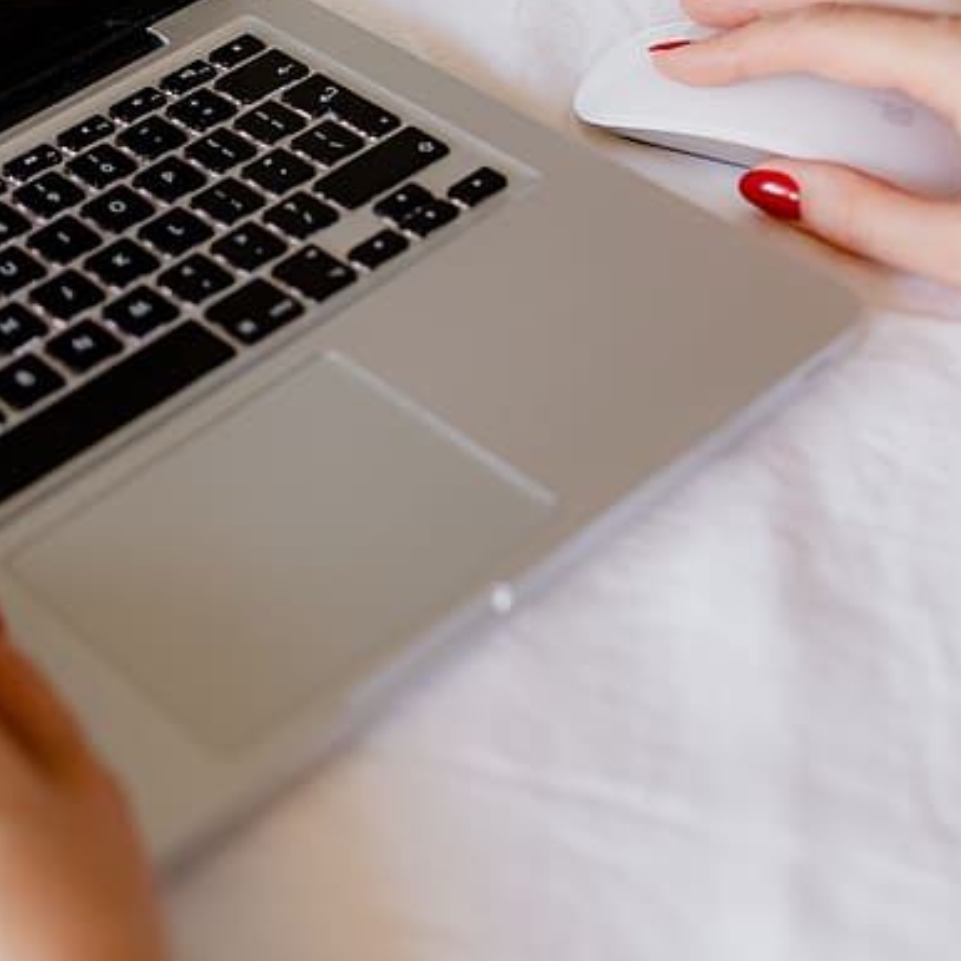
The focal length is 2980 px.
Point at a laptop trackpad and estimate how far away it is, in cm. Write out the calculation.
Position in the image: (280, 551)
Edge pixels: (70, 626), (504, 466)
Apparent size = sqrt((504 - 70)**2 + (626 - 466)**2) = 463 px
Real size ~ 10.2 cm
Distance = focal length * real size / apparent size = 2980 * 10.2 / 463 = 65.7 cm
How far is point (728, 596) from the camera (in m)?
0.665
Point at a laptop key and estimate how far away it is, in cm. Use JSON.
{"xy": [68, 426], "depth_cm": 68.7}
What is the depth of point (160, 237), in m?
0.736
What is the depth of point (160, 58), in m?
0.798
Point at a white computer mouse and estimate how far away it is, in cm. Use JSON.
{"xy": [775, 118], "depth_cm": 76.8}
